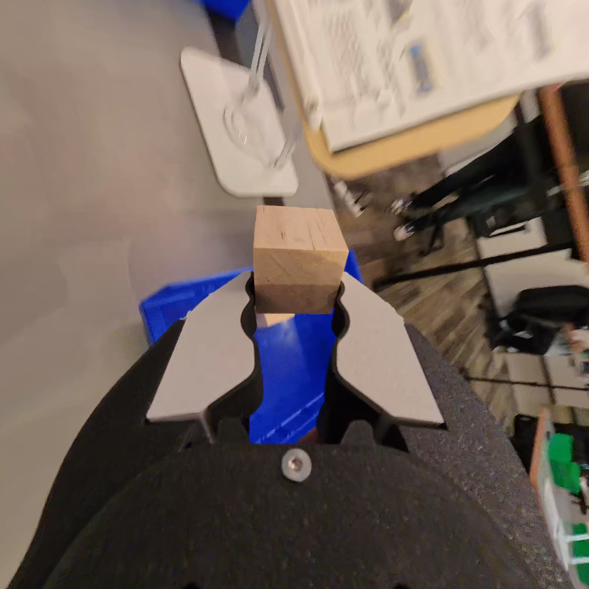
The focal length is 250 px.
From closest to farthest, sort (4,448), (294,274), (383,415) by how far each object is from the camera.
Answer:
(383,415) → (294,274) → (4,448)

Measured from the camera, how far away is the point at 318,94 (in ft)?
0.893

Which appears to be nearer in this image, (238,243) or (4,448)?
(4,448)

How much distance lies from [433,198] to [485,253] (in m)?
2.084

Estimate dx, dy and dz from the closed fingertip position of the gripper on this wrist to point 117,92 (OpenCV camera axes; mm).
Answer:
(-222, -242, 166)

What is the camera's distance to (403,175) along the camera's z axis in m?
2.526

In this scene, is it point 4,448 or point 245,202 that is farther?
point 245,202

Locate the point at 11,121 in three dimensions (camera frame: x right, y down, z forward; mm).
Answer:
(-280, -171, 245)

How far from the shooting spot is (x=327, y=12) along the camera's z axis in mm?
272

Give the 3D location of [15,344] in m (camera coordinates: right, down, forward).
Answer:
(-0.253, 0.045, 0.224)

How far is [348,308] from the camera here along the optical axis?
0.324 ft

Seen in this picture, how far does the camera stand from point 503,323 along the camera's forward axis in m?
3.584

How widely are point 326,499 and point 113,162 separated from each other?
0.386 metres

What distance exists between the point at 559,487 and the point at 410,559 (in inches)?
104.64

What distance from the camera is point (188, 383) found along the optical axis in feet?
0.225

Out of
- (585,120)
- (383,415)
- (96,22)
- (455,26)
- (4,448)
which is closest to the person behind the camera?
(383,415)

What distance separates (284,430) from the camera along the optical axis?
31.3 centimetres

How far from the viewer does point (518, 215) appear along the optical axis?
2.208 m

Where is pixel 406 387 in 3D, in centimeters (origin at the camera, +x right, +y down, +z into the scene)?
(3.1, 2.6, 6.9)

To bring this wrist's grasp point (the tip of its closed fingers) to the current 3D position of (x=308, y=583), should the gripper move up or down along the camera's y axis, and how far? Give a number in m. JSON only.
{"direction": "down", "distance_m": 0.053}

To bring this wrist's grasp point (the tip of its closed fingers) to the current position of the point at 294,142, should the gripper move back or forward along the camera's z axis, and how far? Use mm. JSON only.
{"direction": "forward", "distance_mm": 219}

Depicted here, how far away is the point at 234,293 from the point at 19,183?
0.978 feet

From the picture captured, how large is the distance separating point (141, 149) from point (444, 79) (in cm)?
36.7

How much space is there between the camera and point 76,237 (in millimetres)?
262

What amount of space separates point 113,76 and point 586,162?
174.0cm

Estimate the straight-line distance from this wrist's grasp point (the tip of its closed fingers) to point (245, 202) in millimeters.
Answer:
308

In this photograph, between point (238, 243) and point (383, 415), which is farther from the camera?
point (238, 243)
